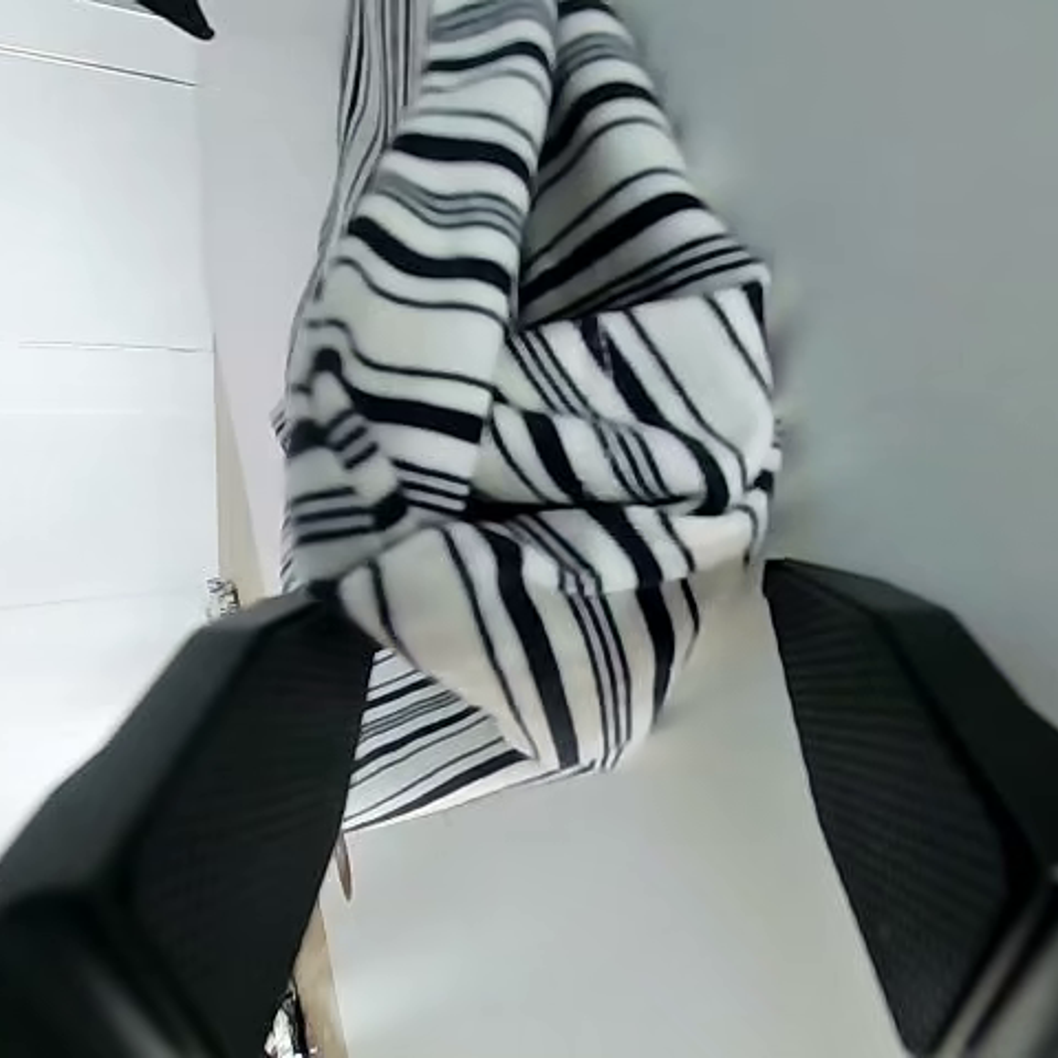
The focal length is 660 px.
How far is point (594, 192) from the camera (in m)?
0.108
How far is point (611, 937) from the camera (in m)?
0.145
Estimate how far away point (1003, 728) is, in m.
0.058
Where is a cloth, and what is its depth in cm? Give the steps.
Pixel: (530, 430)
Edge pixels: (282, 418), (771, 390)
Apparent size = sqrt((771 - 282)^2 + (418 - 390)^2) = 490 px
Physical size: about 6.9 cm
Distance = focal length * physical size / apparent size = 660 * 6.9 / 490 = 9.3 cm
